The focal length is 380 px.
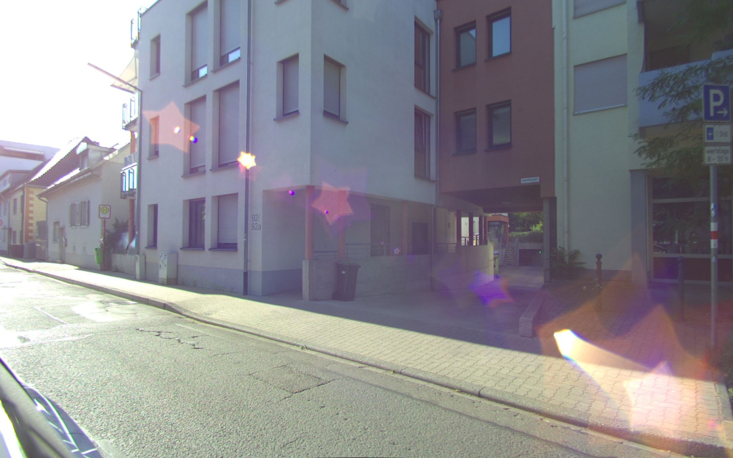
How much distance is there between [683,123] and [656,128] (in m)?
0.88

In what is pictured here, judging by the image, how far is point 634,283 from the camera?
9170 millimetres

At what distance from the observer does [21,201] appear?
3368cm

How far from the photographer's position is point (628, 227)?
10067 millimetres

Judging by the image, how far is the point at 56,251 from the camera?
2445 centimetres

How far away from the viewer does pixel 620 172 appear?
33.6 ft

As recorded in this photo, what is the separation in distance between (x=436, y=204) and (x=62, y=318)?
36.3 feet

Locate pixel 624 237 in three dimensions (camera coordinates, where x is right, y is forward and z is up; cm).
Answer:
(700, 1011, -26)

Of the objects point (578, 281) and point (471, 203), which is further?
point (471, 203)

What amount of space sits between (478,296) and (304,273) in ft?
25.7

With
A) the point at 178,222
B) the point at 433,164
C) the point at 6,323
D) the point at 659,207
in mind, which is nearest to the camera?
the point at 6,323

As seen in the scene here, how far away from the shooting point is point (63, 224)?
23428mm

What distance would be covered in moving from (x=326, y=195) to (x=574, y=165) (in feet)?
23.5

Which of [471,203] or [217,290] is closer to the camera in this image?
[217,290]

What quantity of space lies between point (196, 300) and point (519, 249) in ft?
109

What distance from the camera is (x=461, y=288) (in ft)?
50.6

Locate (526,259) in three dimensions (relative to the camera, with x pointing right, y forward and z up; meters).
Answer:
(18.62, 42.74, -3.47)

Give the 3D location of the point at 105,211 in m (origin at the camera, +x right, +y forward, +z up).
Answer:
(-12.46, 18.62, 0.77)

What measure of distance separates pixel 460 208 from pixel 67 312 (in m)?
13.0

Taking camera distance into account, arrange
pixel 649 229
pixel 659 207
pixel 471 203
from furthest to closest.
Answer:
pixel 471 203 → pixel 659 207 → pixel 649 229

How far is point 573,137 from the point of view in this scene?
10937mm

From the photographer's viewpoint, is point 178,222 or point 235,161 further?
point 178,222

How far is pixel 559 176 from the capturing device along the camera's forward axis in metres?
11.1
